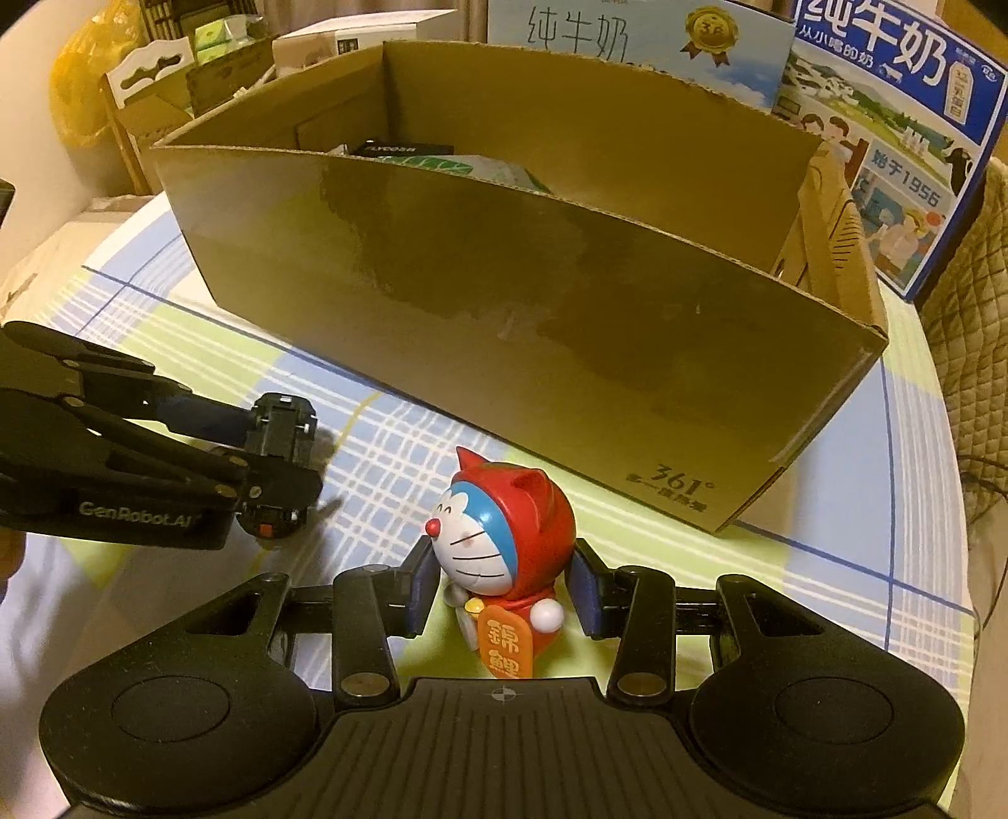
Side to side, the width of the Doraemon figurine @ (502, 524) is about 0.033 m.
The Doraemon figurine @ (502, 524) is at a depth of 0.116 m.
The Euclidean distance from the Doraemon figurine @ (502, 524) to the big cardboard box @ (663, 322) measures 0.070 m.
